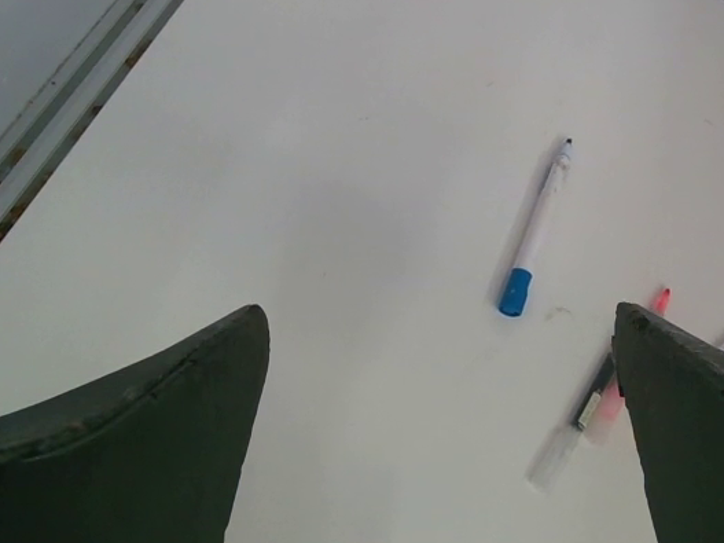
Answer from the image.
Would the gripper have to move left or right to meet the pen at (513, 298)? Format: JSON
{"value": "right"}
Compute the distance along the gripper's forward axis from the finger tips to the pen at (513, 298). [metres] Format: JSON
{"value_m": 0.153}
